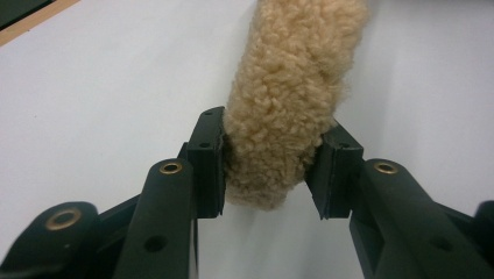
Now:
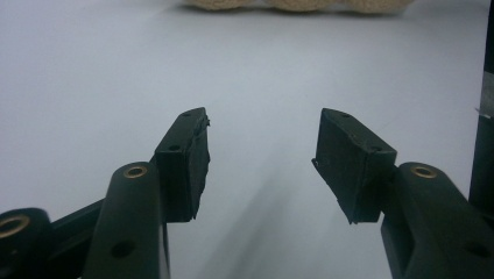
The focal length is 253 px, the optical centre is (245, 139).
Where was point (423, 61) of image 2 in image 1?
[431, 100]
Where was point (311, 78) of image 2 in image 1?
hidden
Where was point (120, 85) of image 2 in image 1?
hidden
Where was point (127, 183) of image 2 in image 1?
on the gripper
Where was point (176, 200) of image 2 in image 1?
on the gripper
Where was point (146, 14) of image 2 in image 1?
[99, 112]
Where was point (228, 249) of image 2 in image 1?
out of view
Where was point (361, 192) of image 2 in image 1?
on the gripper
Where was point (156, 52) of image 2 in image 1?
[114, 169]
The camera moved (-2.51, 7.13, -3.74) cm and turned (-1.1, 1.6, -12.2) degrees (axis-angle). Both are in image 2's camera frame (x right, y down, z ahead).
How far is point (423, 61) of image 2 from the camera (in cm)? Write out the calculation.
Match in image 1: (431, 100)
Lens distortion: small
Without the rotation = (431, 100) rotated by (1.1, -1.6, 12.2) degrees = (425, 135)
Parallax in y = 135 - 61 = 74 px
Pixels from centre = 135 - 139 = -4 px
Depth = (focal length × move down - pixels from centre × move ahead) / parallax = (253 × 7.13 - (-4) × (-3.74)) / 74 = (1803.89 - 14.96) / 74 = 1788.93 / 74 = 24.2 cm
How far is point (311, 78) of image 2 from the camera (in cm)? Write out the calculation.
Match in image 1: hidden, so can't triangulate
Estimated depth ≈ 20.9 cm
